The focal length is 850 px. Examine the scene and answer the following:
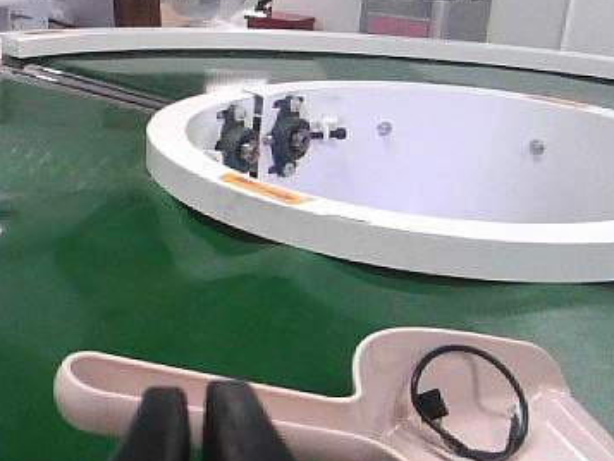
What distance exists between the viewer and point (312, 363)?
0.51 meters

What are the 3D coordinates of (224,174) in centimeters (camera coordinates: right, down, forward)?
(-7.0, -4.7, 71.1)

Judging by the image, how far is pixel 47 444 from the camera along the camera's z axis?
0.40 m

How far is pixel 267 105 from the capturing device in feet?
3.53

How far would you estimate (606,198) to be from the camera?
1076 mm

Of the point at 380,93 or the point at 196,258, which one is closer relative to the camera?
the point at 196,258

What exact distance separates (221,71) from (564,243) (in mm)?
899

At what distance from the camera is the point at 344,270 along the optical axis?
0.64m

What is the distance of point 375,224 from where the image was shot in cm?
63.5

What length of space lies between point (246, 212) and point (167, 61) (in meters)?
0.87

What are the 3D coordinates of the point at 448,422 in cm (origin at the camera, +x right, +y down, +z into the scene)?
(7.2, 9.9, 45.6)

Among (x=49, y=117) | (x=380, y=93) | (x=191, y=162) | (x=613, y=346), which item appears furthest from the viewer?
(x=380, y=93)

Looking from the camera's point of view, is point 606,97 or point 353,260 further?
point 606,97

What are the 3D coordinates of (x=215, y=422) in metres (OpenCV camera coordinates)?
(-0.013, 0.027, 0.117)

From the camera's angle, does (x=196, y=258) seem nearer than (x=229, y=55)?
Yes

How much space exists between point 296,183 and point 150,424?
1.04 m

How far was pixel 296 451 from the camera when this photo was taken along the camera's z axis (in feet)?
1.01

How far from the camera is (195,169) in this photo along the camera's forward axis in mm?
720

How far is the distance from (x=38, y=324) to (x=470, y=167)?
0.79m

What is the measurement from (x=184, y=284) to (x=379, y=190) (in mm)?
638

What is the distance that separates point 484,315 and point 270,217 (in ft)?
0.57

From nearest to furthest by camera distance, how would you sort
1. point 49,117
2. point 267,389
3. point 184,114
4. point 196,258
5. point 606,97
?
point 267,389, point 196,258, point 184,114, point 49,117, point 606,97

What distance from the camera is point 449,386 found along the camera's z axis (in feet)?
1.51
